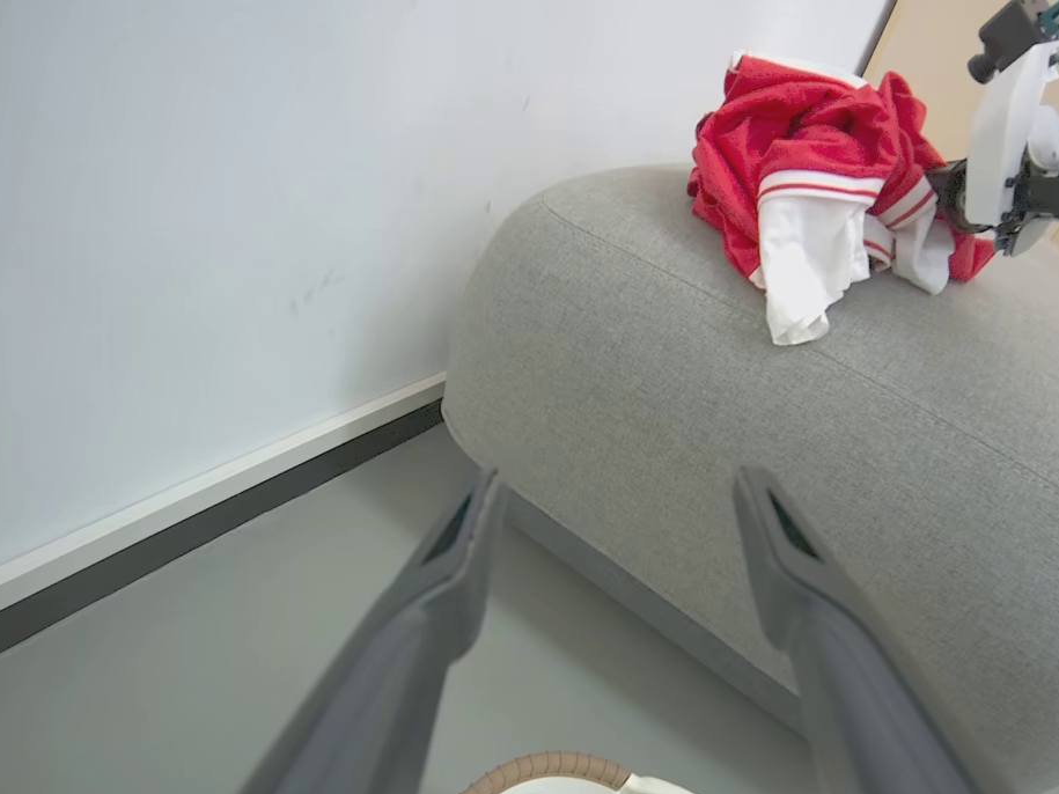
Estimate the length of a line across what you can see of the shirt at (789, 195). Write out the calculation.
Actual size ≈ 14.5 cm
Endpoints: (716, 230), (921, 134)
Apparent size = √((921 − 716)² + (230 − 134)²) = 226 px
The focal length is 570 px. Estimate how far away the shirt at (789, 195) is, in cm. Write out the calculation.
Distance = focal length × actual size ÷ apparent size = 570 × 14.5 ÷ 226 = 36.6 cm
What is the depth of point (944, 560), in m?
0.318
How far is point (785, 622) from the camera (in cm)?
8.1
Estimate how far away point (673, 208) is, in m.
0.412
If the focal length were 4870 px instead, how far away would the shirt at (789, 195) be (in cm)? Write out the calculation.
Distance = focal length × actual size ÷ apparent size = 4870 × 14.5 ÷ 226 = 312.5 cm
